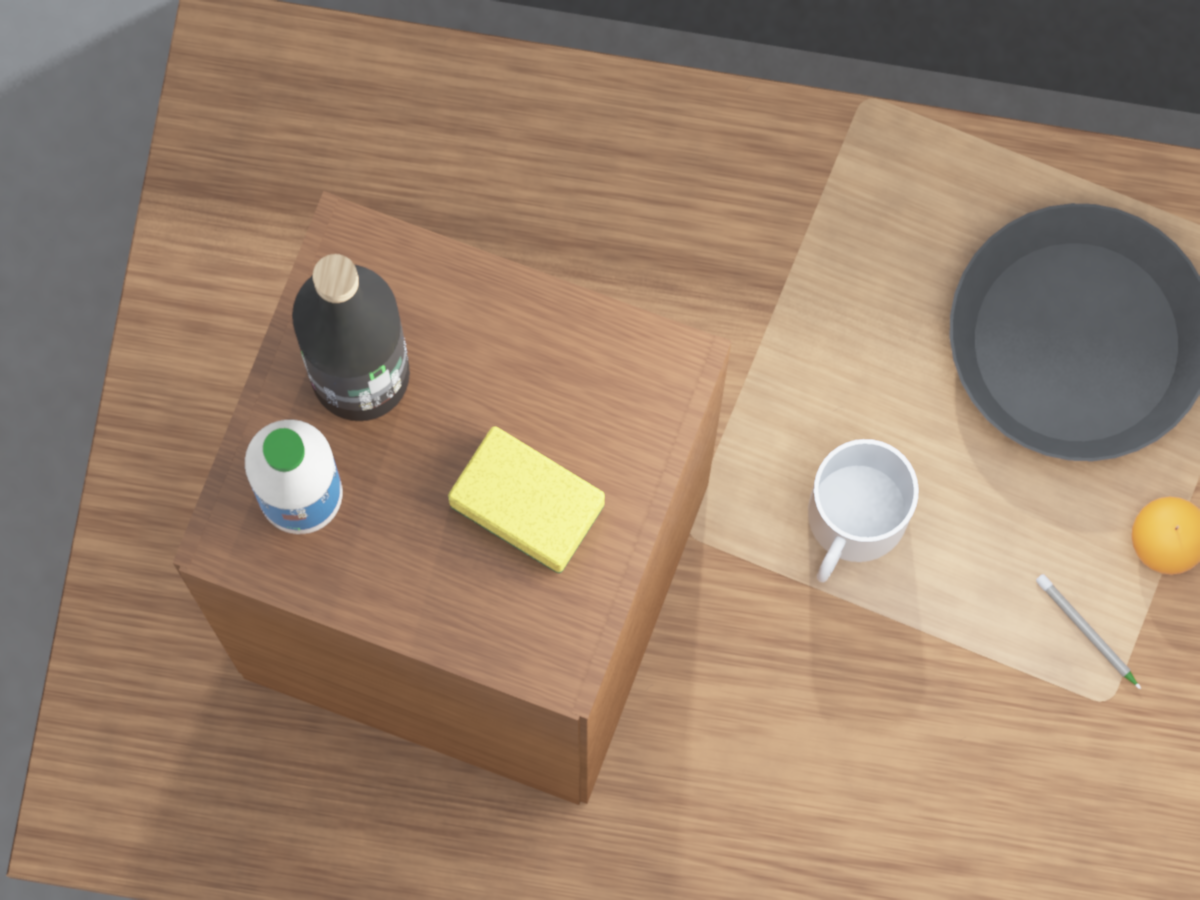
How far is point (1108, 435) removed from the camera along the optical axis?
11.516 ft

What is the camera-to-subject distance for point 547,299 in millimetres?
2953

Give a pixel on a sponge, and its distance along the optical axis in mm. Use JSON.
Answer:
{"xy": [526, 500], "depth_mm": 2882}

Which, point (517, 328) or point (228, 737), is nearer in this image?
point (517, 328)

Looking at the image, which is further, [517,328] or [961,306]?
[961,306]

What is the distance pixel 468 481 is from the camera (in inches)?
113.56

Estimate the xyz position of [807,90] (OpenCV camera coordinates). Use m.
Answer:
(0.192, -0.333, 3.580)

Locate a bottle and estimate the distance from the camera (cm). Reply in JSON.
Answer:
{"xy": [351, 339], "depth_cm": 272.6}

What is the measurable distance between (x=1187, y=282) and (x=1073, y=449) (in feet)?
0.613

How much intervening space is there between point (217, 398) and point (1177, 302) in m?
0.880

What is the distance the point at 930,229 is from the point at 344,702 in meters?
0.704

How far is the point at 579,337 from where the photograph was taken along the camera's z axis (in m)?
2.947

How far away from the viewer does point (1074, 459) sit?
3.464 m

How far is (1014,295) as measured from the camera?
3536mm

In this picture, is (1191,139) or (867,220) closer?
(867,220)

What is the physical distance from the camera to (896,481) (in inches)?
137.30

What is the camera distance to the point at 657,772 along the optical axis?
3451 millimetres

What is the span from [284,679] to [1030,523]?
693mm

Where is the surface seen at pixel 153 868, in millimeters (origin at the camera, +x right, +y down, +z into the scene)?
(-397, 372, 3432)
